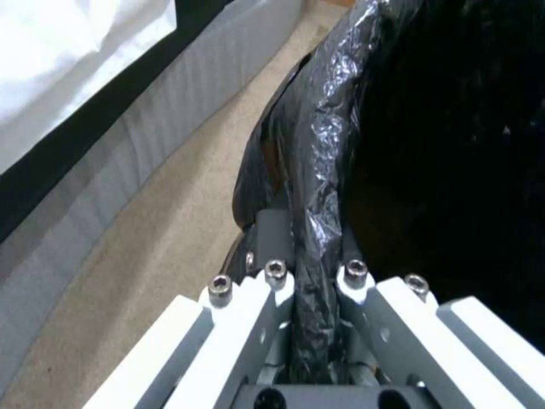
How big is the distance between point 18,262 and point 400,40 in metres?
0.507

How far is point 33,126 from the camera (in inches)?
9.34

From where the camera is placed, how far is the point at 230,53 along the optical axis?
71.0cm

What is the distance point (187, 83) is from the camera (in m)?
0.616

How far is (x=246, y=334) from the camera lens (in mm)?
71

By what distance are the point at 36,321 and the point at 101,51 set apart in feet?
1.168

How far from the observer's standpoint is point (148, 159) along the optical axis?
0.594 meters

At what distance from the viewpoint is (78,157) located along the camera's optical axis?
37.5 cm

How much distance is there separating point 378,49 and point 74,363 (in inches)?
20.98

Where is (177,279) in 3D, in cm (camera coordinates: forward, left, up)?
(52.1, 17.7, -10.3)

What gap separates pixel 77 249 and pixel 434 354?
574mm

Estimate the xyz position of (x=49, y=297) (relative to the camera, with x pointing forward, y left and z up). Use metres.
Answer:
(0.454, 0.368, -0.113)

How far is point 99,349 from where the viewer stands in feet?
1.472

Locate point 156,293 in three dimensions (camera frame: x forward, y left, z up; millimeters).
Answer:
(503, 211, -120)

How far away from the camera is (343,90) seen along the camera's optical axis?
107 millimetres

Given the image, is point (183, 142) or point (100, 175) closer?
point (100, 175)

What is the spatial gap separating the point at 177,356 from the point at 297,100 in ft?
0.292

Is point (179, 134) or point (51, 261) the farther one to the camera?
point (179, 134)

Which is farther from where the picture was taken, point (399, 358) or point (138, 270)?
point (138, 270)

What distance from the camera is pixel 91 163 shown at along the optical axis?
1.516 ft

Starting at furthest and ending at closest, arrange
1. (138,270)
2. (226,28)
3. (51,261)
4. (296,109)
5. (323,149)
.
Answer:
(226,28) > (138,270) > (51,261) > (296,109) > (323,149)

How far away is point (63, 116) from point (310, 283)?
0.951 feet

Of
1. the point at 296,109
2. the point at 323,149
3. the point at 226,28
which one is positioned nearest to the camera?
the point at 323,149
